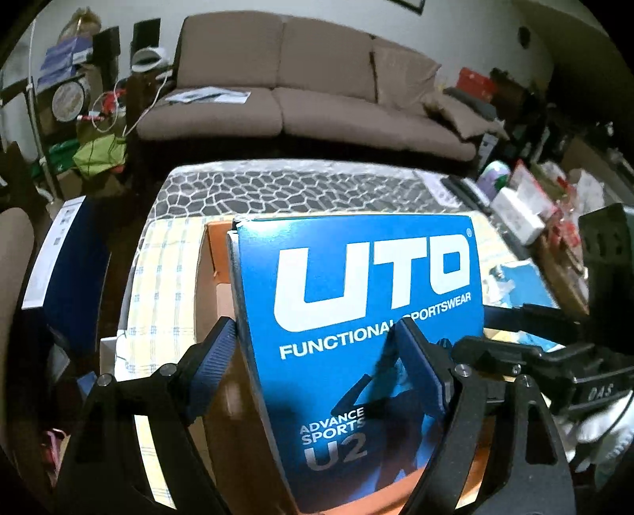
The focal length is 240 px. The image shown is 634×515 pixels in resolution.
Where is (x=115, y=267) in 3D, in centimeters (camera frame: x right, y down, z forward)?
(-70.4, 4.5, 64.9)

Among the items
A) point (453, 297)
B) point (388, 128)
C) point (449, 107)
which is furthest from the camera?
point (449, 107)

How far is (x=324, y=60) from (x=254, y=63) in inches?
16.11

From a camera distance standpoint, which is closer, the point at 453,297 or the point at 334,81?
the point at 453,297

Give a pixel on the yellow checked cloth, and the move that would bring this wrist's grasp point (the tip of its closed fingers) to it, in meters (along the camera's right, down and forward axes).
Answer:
[167,277], offset (-0.186, -0.006, 0.137)

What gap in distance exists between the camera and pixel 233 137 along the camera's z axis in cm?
81.6

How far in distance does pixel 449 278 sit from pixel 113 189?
4.269 ft

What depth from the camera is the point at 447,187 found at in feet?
1.963

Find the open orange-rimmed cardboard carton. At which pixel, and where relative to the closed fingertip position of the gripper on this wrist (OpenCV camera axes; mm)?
[216,277], offset (-111, -9, 129)

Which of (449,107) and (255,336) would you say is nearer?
(255,336)

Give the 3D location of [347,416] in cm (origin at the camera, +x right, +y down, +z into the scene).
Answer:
(1.6, 7.8, 9.9)

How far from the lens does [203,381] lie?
2.82 inches

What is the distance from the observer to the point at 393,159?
43.26 inches

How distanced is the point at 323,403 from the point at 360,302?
5.0 cm

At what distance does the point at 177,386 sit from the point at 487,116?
1.745 m

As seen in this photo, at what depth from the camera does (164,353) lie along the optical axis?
0.206m

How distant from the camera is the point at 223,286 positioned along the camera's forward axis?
27.3 cm

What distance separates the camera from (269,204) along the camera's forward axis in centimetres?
40.0

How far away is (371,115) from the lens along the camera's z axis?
1013mm
